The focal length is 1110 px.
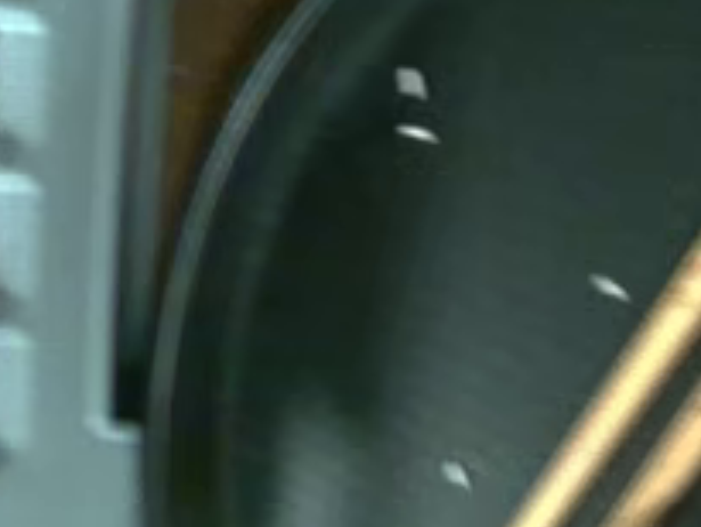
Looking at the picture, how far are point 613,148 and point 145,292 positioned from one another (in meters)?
0.136

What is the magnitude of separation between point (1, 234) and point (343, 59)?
9.8 centimetres

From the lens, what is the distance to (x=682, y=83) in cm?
23.7

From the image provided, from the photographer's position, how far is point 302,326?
0.986 feet

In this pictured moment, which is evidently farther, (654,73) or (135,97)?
(135,97)

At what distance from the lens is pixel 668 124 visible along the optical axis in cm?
24.0

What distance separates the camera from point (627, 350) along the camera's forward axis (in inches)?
9.78

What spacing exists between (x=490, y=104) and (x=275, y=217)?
0.071 m

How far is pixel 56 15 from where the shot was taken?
0.895 feet

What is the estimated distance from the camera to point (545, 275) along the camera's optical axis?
25.9 centimetres

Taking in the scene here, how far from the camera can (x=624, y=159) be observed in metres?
0.246

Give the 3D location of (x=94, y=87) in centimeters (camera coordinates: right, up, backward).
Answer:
(-6.6, 4.6, -28.5)

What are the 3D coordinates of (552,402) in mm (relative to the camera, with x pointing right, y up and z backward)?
(47, -32, -260)

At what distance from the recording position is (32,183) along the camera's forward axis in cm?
27.7

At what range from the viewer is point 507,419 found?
26.7cm

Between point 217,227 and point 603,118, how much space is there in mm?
109

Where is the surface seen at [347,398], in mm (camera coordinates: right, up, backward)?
(-1, -35, -294)

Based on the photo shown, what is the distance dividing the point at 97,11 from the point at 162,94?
3.5 centimetres

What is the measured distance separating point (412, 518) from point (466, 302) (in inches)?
2.30
